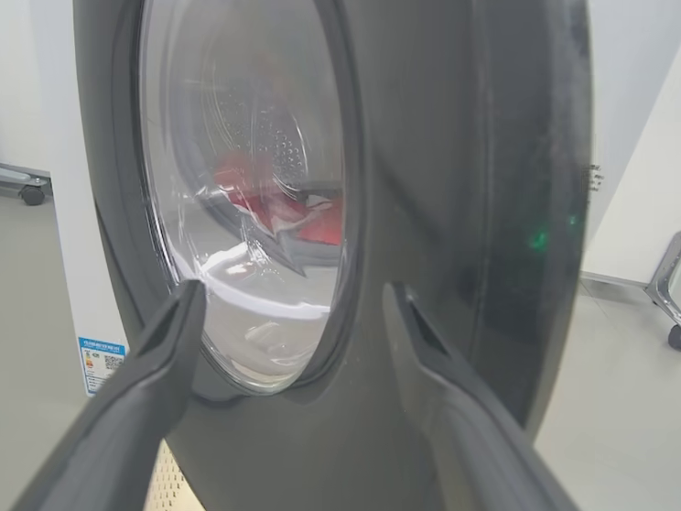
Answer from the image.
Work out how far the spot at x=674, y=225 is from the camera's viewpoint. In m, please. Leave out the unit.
1.023
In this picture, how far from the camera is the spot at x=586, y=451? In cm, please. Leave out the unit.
72.0
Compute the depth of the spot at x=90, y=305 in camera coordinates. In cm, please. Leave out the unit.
51.4
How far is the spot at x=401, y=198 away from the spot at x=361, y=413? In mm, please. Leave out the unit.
73
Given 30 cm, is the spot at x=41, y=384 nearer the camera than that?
No.
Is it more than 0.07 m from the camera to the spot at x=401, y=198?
Yes.
